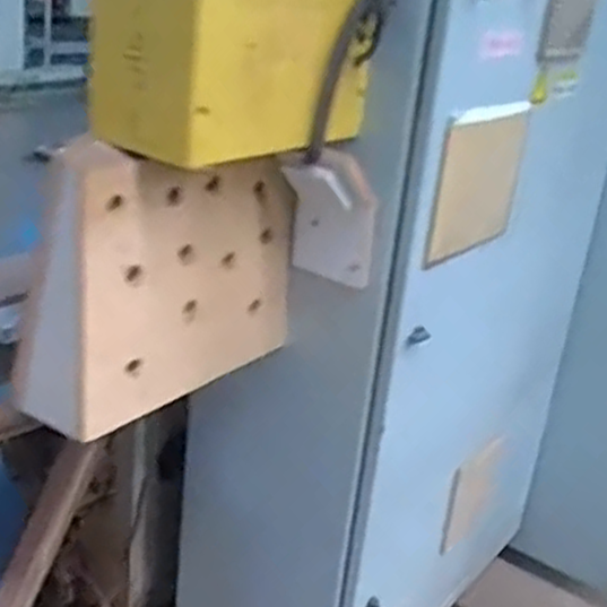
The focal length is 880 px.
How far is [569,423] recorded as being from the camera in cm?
209.8

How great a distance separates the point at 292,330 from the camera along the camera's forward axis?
144.6 centimetres

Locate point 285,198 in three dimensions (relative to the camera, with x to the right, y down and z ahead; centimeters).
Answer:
(-2.8, -16.0, 134.0)

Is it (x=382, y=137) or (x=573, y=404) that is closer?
(x=382, y=137)

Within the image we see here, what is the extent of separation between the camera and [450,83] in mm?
1175

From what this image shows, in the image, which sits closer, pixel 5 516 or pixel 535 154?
pixel 535 154

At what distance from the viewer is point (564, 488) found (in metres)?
2.131

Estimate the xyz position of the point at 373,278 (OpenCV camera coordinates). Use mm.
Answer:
(103, -37, 1300)

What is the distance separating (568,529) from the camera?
213.8 centimetres

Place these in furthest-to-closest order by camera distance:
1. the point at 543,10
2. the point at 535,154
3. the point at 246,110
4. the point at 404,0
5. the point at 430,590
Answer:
the point at 430,590
the point at 535,154
the point at 543,10
the point at 404,0
the point at 246,110

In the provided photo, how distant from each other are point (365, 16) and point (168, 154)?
336 millimetres

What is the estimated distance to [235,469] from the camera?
1.673 m

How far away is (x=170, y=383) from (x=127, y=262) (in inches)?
8.31

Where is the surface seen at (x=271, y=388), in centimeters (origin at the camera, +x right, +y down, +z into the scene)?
(-5.5, 14.8, 153.5)

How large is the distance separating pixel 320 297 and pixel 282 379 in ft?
0.625

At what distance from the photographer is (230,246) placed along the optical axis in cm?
124.3

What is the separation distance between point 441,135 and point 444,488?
0.836 m

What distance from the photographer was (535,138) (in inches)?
64.06

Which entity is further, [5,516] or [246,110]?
[5,516]

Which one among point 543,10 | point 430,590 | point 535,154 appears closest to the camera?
point 543,10

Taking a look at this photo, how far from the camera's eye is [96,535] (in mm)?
1908

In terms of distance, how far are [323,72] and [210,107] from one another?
208 mm

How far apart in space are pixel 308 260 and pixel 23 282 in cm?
45.1
